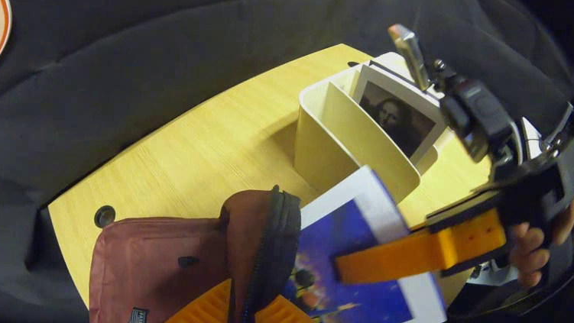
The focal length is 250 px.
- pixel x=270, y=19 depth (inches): 18
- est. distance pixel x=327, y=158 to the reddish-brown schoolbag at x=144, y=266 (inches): 13
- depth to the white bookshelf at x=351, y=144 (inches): 17
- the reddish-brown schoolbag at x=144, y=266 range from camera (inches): 11
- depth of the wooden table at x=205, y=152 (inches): 20
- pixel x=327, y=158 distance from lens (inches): 15
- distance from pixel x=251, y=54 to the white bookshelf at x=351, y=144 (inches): 13
